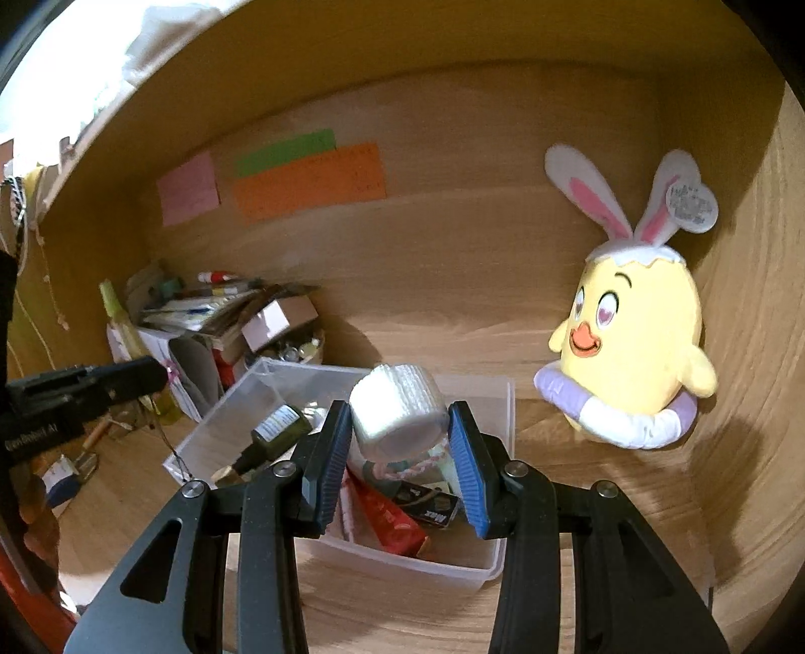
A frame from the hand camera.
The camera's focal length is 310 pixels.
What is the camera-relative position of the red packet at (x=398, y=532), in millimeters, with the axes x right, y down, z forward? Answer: [1, 120, 161]
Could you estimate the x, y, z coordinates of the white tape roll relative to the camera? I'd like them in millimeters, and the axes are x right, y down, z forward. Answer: [2, 29, 103]
